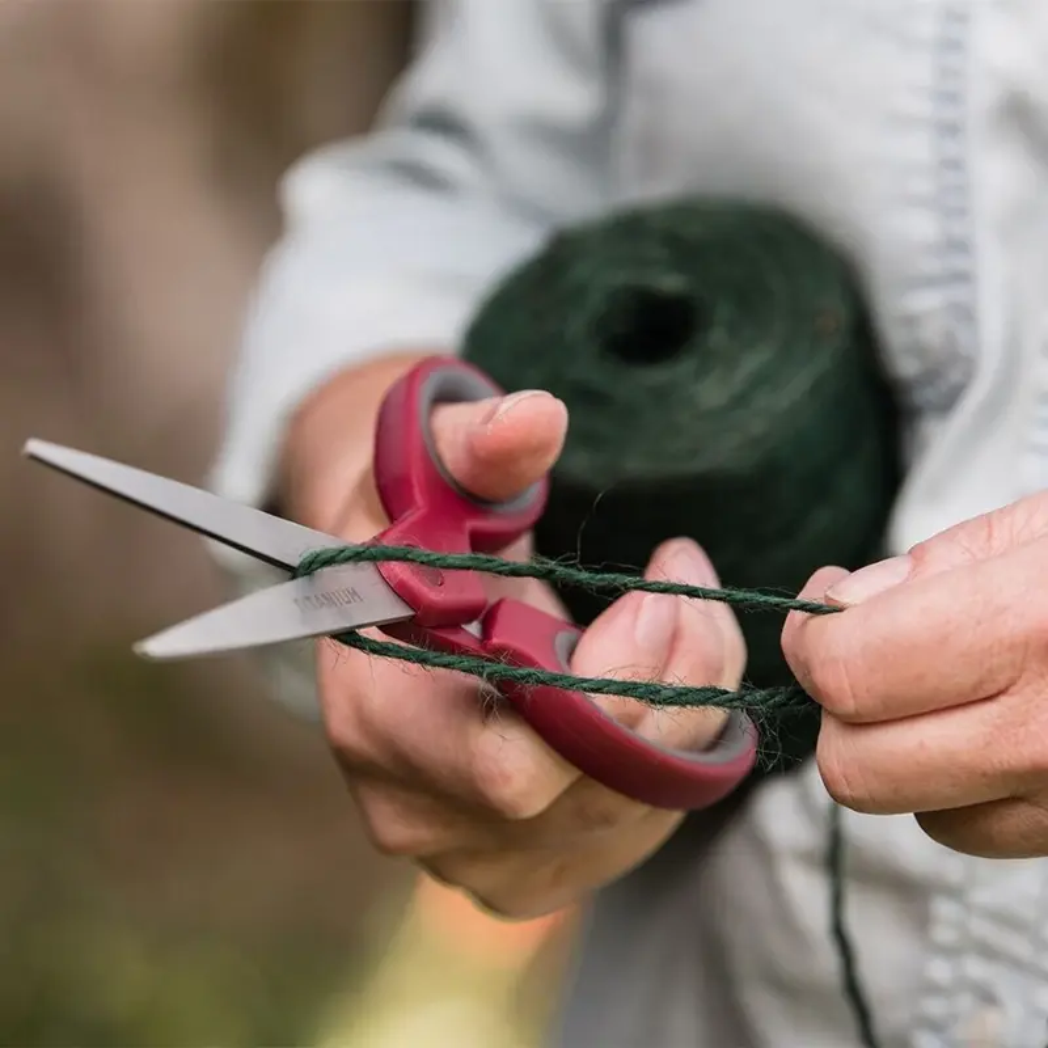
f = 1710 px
Prompt: Using depth, how far is the scissors at pixel (417, 592) from the stainless steel blade at pixel (187, 506)?
Response: ~0.045 m.

Prompt: I'm curious how wide the ball of green twine at pixel (704, 400) is.
Response: ~0.095 m.

Prompt: Does the ball of green twine at pixel (704, 400) or the stainless steel blade at pixel (187, 506) sit farther from the camera?
Response: The ball of green twine.

Prompt: Next: overall length of the scissors at pixel (417, 592).
Response: ~0.147 m.

Prompt: The scissors at pixel (417, 592) — depth?
Response: ~0.309 m.

